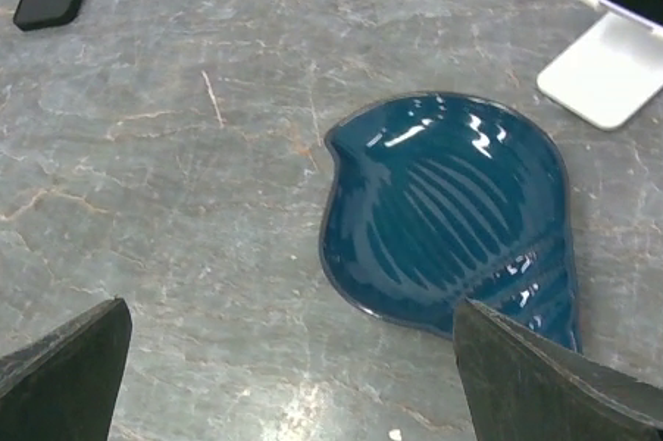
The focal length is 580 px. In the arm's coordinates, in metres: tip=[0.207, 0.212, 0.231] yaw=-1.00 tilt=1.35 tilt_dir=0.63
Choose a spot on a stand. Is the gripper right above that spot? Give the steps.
Stand: pixel (612, 71)
Where the gripper would land: (398, 432)
Error right in the image ≈ 0.167 m
Error up in the image ≈ 0.225 m
Image right, in the arm's axes = (cos(yaw), sin(yaw)) = (cos(-1.00), sin(-1.00)) = (0.540, -0.841)
Image up, in the arm's axes = (-sin(yaw), cos(yaw)) = (0.841, 0.540)
Move = error right × image right + error up × image up = 0.167 × (0.540, -0.841) + 0.225 × (0.841, 0.540) = (0.279, -0.019) m
Goal = tip + move = (0.207, 0.212) + (0.279, -0.019) = (0.486, 0.193) m
Distance to move = √(0.279² + (-0.019)²) = 0.280 m
Lined up (within 0.02 m)? 0.280 ≥ 0.02, so no
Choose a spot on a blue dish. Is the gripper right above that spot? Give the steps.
Blue dish: pixel (449, 203)
Where the gripper would land: (398, 432)
Error right in the image ≈ 0.047 m
Error up in the image ≈ 0.140 m
Image right, in the arm's axes = (cos(yaw), sin(yaw)) = (cos(-1.00), sin(-1.00)) = (0.540, -0.841)
Image up, in the arm's axes = (-sin(yaw), cos(yaw)) = (0.841, 0.540)
Move = error right × image right + error up × image up = 0.047 × (0.540, -0.841) + 0.140 × (0.841, 0.540) = (0.143, 0.036) m
Goal = tip + move = (0.207, 0.212) + (0.143, 0.036) = (0.350, 0.248) m
Distance to move = √(0.143² + 0.036²) = 0.147 m
Lined up (within 0.02 m)? 0.147 ≥ 0.02, so no
